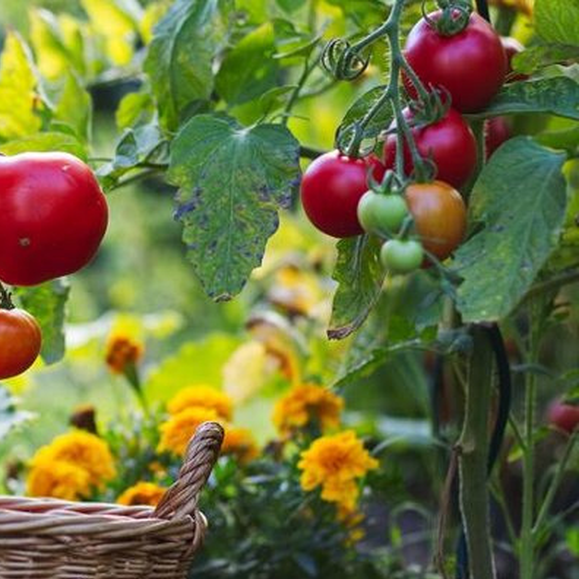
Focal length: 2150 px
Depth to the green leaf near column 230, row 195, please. 110.5 centimetres
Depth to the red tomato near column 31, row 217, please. 107.1 centimetres
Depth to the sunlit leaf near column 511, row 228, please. 102.0 centimetres
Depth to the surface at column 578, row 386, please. 125.5 centimetres
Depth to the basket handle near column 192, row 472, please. 112.1 centimetres
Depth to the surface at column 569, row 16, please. 111.7 centimetres
